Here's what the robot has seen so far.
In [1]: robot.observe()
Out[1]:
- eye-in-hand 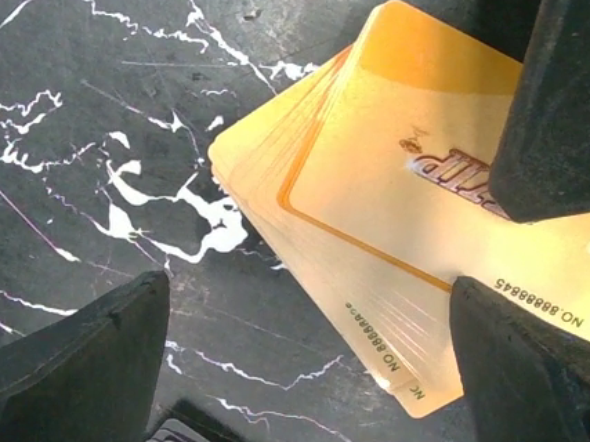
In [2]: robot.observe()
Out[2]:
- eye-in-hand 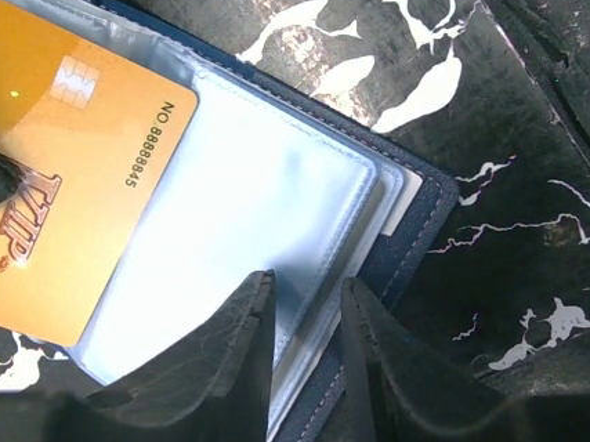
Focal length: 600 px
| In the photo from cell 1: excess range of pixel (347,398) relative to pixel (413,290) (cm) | 2.8 |
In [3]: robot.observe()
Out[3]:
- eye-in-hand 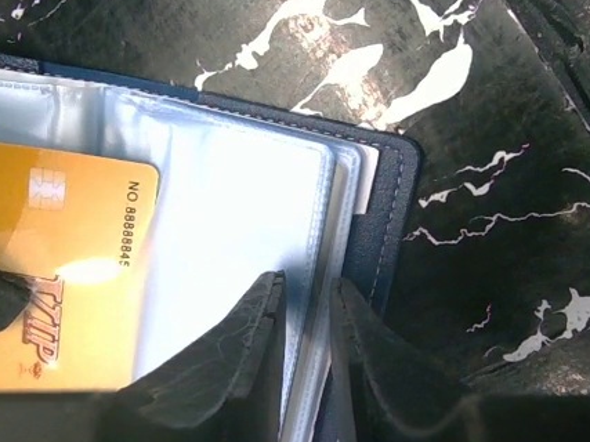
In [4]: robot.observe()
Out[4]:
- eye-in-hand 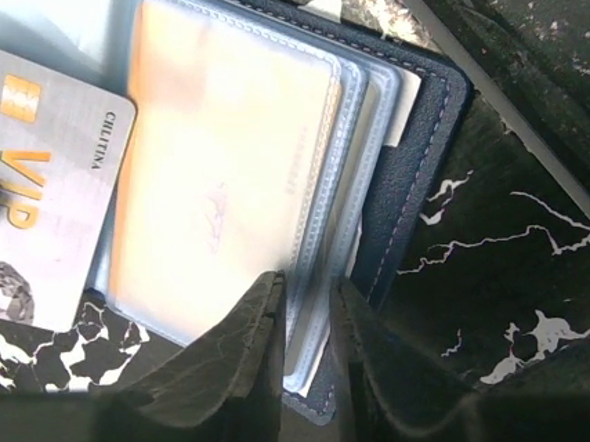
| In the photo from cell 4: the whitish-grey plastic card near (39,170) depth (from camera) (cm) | 15.9 |
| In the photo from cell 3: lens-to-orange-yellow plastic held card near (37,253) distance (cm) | 15.6 |
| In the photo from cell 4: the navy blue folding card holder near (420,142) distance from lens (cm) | 13.1 |
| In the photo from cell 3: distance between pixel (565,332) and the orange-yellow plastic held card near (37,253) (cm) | 13.3 |
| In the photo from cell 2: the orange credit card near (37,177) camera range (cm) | 14.9 |
